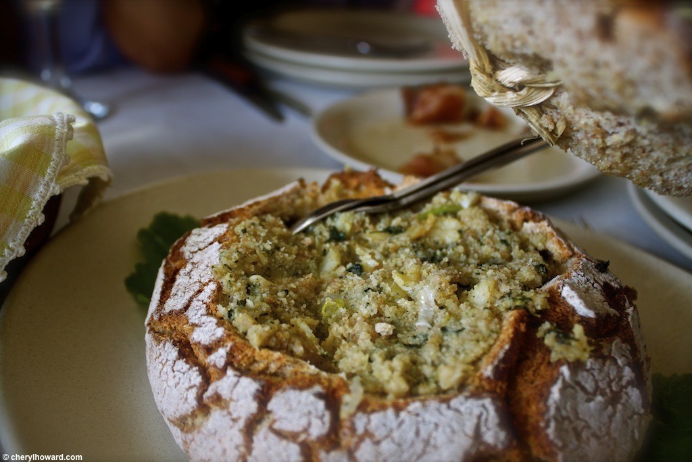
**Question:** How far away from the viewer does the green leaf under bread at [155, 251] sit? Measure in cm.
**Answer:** 46.9 cm, roughly.

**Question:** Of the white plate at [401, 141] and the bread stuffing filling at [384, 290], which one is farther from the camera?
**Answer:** the white plate

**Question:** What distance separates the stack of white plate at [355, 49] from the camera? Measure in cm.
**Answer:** 74.0 cm, roughly.

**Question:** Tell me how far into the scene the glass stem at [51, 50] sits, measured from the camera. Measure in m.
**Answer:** Roughly 0.632 m.

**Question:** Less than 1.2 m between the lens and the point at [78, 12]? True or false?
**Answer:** True.

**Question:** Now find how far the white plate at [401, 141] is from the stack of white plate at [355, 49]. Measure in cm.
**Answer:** Looks like 14.3 cm.

